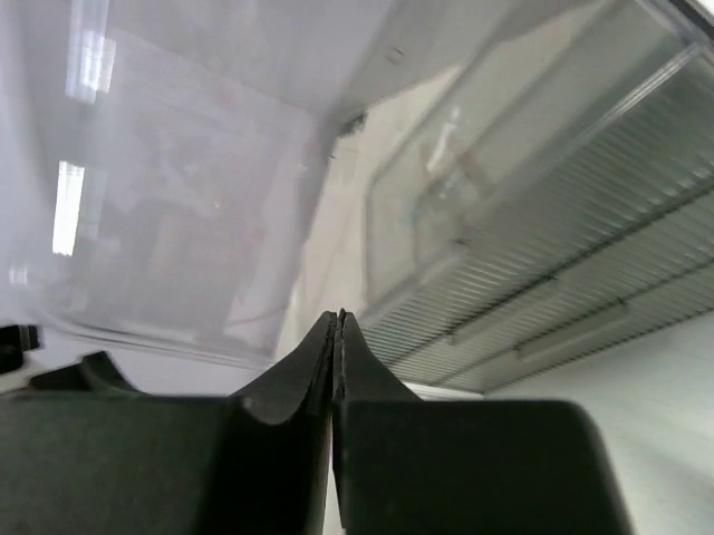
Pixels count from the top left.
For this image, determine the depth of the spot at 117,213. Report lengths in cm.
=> 75.2 cm
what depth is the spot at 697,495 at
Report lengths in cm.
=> 21.0 cm
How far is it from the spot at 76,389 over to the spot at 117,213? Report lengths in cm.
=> 47.4 cm
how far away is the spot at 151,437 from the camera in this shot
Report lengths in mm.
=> 32 mm
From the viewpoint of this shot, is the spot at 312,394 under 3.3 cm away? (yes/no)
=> no
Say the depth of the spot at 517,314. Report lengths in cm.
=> 22.0 cm
